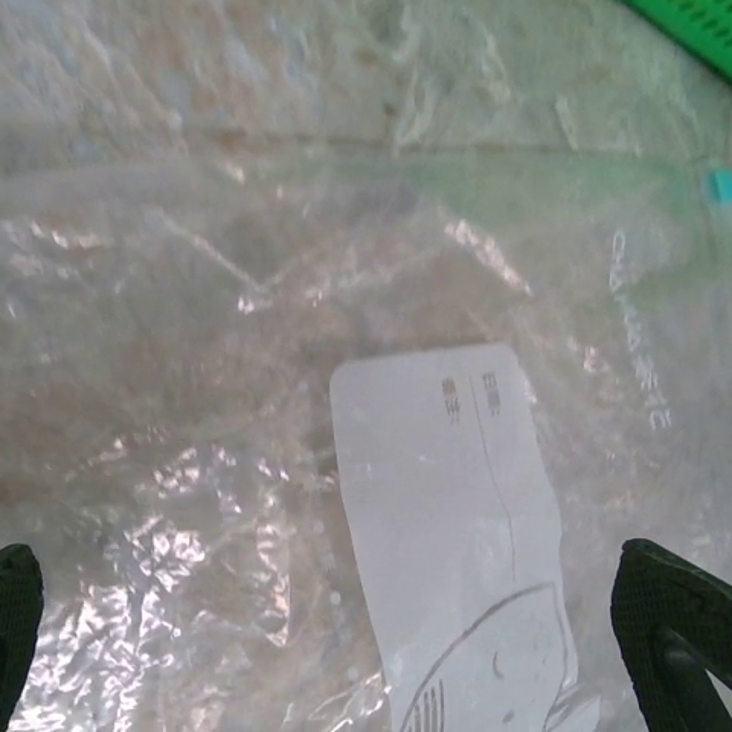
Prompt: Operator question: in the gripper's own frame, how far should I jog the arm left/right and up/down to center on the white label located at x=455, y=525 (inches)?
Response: right: 1.6 in and down: 2.1 in

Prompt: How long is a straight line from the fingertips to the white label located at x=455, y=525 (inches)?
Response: 3.9 in

